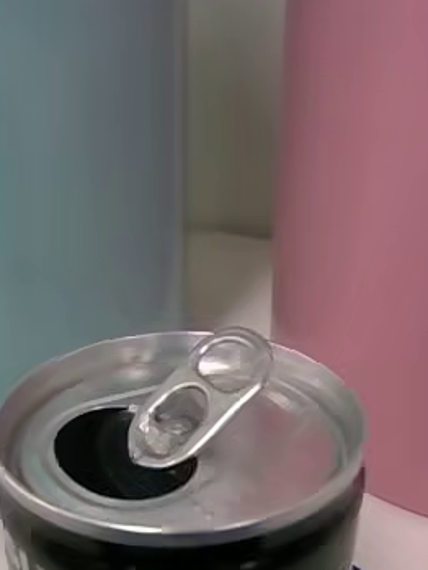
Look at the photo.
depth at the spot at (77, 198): 0.19 meters
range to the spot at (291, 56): 0.18 meters
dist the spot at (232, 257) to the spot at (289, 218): 0.15 meters
